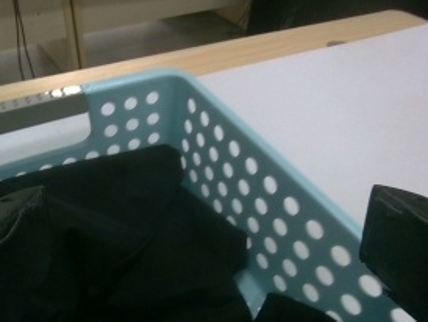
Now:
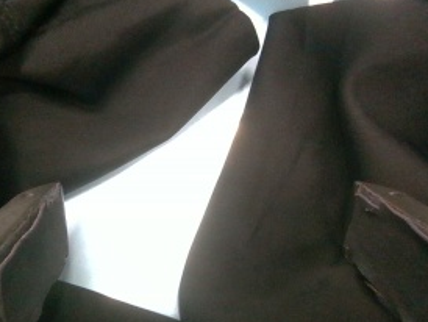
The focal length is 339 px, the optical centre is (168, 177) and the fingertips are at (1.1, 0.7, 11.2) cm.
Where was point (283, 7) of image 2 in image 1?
[275, 292]
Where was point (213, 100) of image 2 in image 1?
out of view
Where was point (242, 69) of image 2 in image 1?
out of view
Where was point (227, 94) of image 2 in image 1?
out of view
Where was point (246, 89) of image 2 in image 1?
out of view
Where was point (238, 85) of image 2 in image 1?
out of view
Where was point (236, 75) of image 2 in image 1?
out of view
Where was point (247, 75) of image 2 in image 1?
out of view
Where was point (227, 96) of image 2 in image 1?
out of view
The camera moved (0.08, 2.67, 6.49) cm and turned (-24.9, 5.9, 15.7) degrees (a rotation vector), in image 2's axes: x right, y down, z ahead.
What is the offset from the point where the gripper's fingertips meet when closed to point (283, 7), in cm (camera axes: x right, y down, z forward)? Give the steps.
In image 1: (275, 292)
Lens distortion: small
With the camera's turn undone = (275, 292) rotated by (24.9, -5.9, -15.7) degrees = (241, 115)
Parallax in y = 115 − 7 = 108 px
Pixels from centre = 115 − 177 = -62 px
Depth = (focal length × move down − pixels from centre × move ahead) / parallax = (339 × 2.67 − (-62) × 6.49) / 108 = (905.13 − (-402.38)) / 108 = 1307.51 / 108 = 12.1 cm
Right of the camera = (x − centre x) × depth / focal length = (283 − 168) × 12.1 / 339 = 4.1 cm
Down from the camera = (y − centre y) × depth / focal length = (7 − 177) × 12.1 / 339 = -6.1 cm
From the fingertips = (right, down, depth) − fingertips = (4.1, -6.1, 12.1) − (1.1, 0.7, 11.2) = (3.0, -6.8, 0.9) cm
If I closed now, would that point be between the fingertips? no
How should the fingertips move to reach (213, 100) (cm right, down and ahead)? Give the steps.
In image 1: out of view, so can't triangulate
Depth by eye ≈ 11.9 cm
Right of the camera = (x − centre x) × depth / focal length = (213 − 168) × 11.9 / 339 = 1.6 cm
Down from the camera = (y − centre y) × depth / focal length = (100 − 177) × 11.9 / 339 = -2.7 cm
From the fingertips = (right, down, depth) − fingertips = (1.6, -2.7, 11.9) − (1.1, 0.7, 11.2) = (0.5, -3.4, 0.7) cm
If I closed now, would that point be between the fingertips? no
